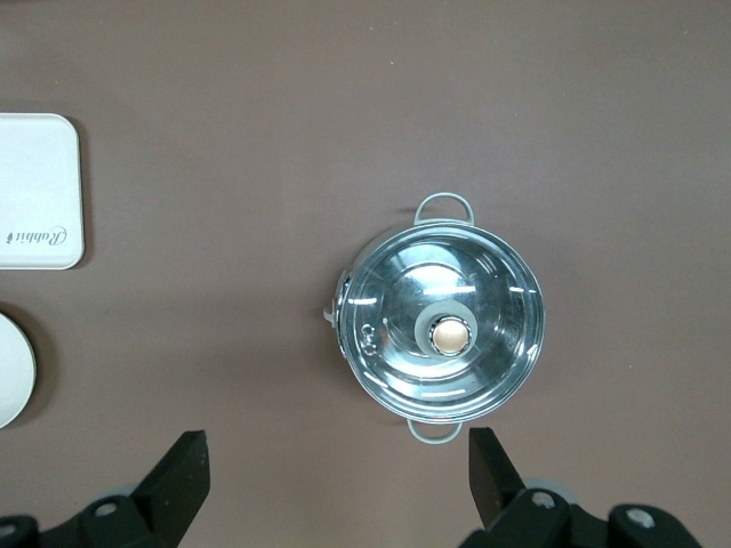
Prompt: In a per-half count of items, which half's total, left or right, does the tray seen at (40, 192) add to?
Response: left

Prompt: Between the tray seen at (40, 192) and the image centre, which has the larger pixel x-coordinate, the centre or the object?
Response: the centre

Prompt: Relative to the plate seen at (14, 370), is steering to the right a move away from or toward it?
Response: away from

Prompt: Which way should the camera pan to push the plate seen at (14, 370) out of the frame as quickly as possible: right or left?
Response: right

